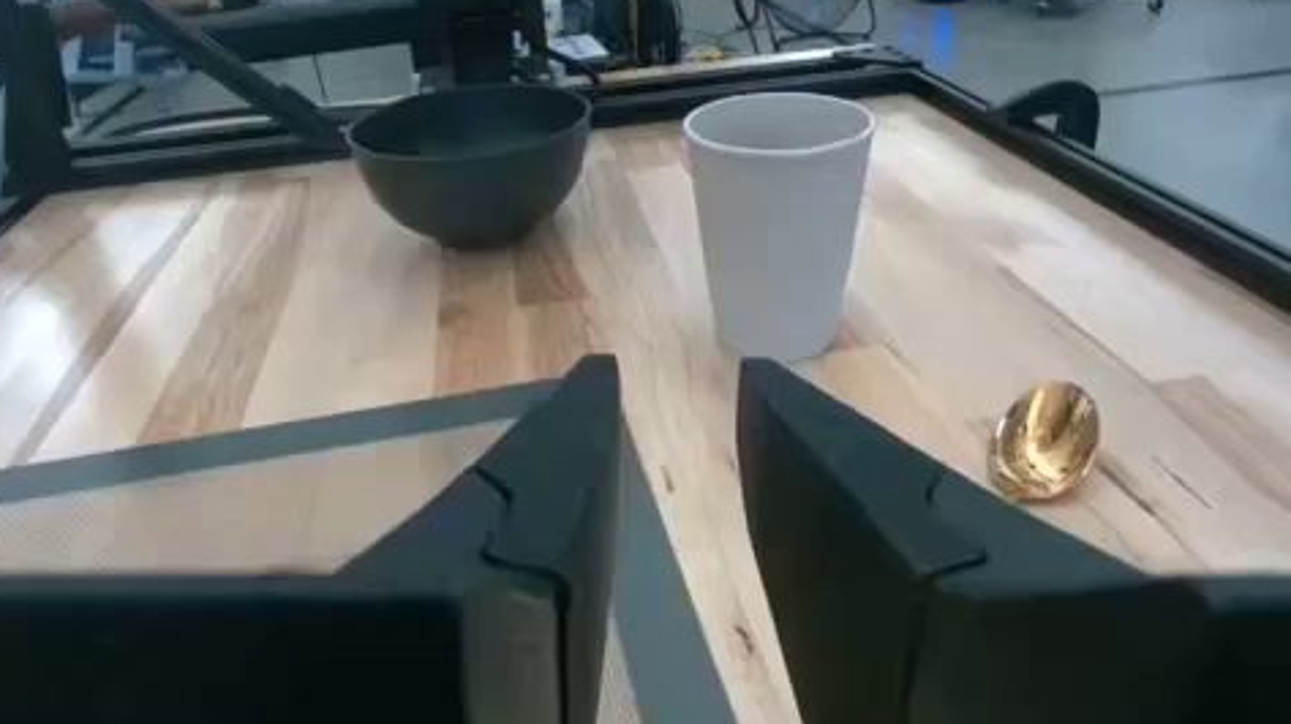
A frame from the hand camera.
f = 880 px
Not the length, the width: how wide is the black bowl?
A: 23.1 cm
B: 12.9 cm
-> B
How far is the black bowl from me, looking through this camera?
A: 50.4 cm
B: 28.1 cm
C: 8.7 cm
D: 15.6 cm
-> A
